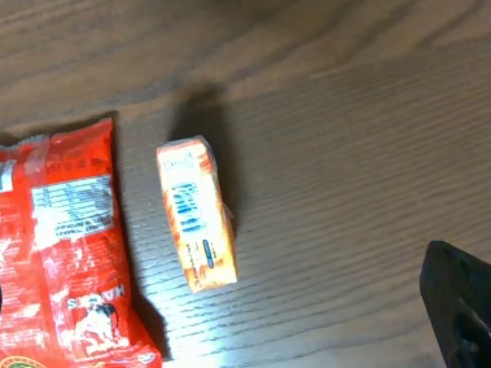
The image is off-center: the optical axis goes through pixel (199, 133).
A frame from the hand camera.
Question: pos of the packet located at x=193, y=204 relative to cam, x right, y down, z forward, in mm
Answer: (-3, 35, 208)

